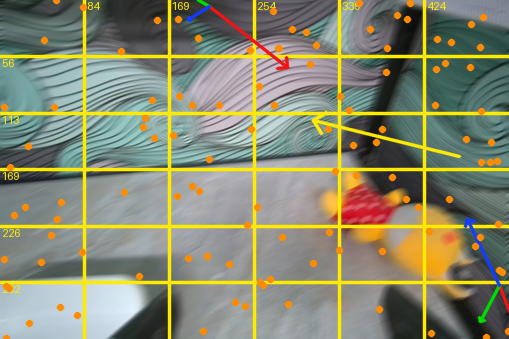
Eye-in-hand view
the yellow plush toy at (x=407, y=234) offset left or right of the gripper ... Right by 174 mm.
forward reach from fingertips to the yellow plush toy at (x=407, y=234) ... 158 mm.
